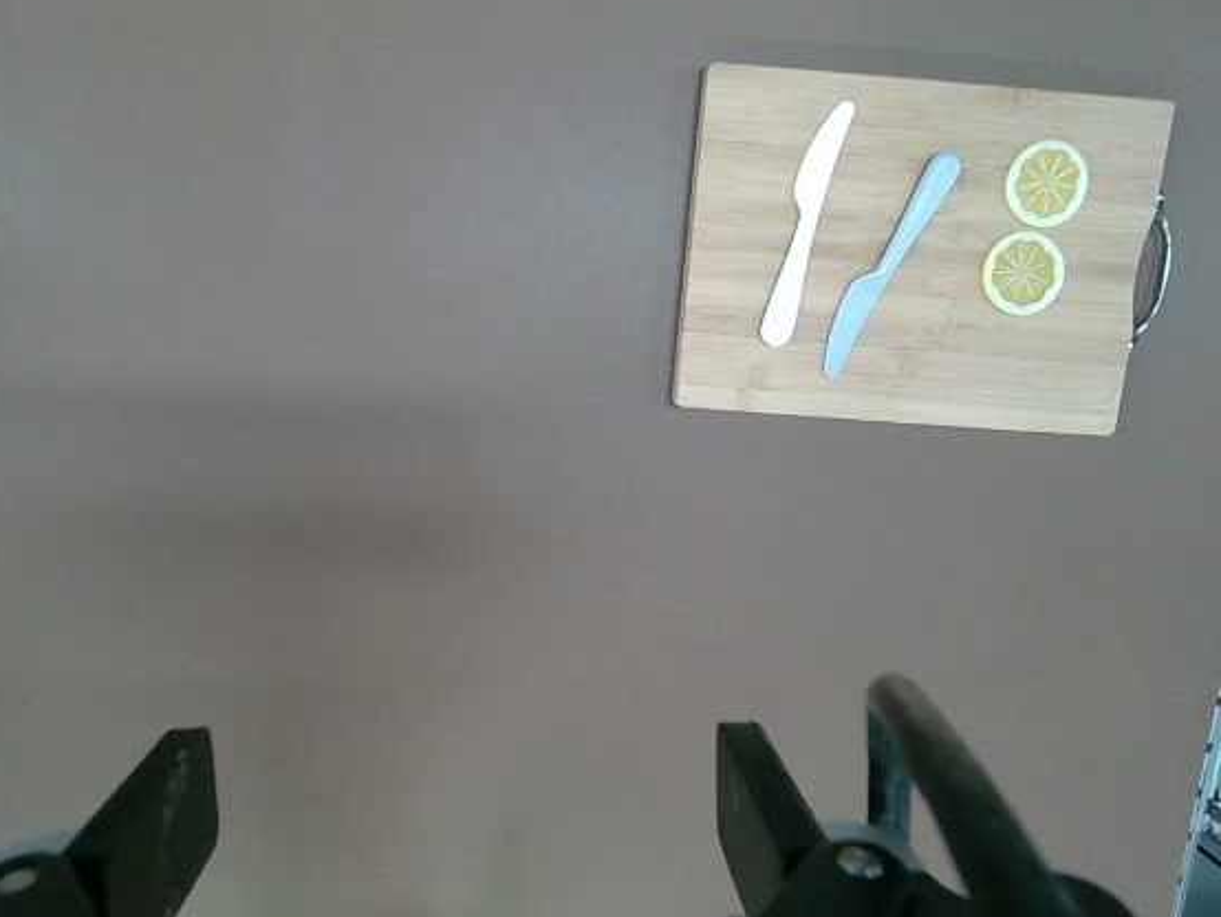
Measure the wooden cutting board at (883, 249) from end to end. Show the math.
Actual size ≈ 32.8 cm
Endpoints: (689, 233), (1137, 271)
Size in the image = √((1137 - 689)² + (271 - 233)²) = 450 px
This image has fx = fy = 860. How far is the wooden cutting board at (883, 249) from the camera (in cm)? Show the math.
Depth = focal length × actual size / size in the image = 860 × 32.8 / 450 = 62.7 cm
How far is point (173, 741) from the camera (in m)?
0.14
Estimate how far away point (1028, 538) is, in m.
0.65
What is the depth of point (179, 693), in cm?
65.4
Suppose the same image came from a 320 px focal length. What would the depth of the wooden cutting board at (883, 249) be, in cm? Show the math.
Depth = focal length × actual size / size in the image = 320 × 32.8 / 450 = 23.3 cm
